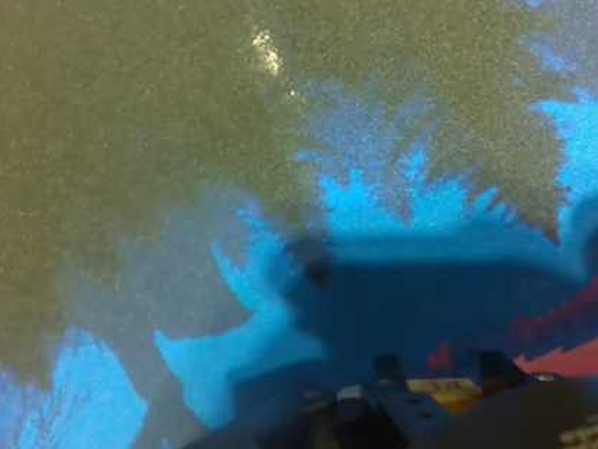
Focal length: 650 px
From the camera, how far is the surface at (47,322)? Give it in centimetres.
24.3cm
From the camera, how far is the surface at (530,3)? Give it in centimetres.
23.7cm
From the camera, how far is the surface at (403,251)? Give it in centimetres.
24.5cm
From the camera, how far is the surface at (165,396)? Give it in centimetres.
24.6cm
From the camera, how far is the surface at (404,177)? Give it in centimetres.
24.2cm
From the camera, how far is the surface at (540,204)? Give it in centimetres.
24.4cm
